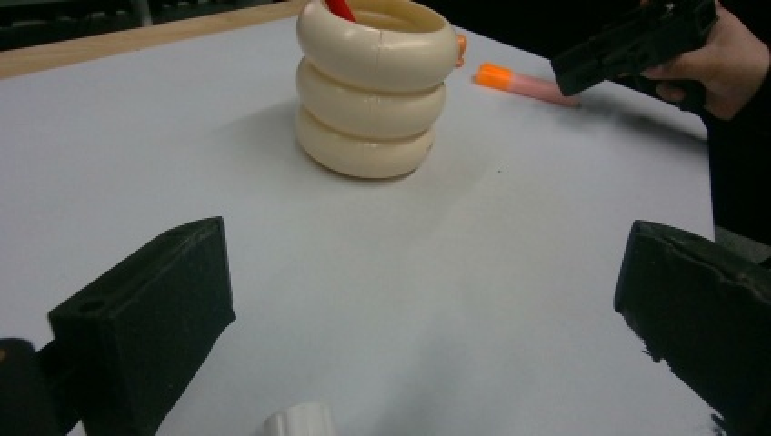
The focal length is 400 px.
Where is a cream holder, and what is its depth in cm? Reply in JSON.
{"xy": [379, 60], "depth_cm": 21.6}
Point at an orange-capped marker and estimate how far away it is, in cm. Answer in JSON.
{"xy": [493, 77], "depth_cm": 43.5}
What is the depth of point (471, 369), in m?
0.184
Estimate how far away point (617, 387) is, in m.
0.190
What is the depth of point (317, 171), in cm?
27.5
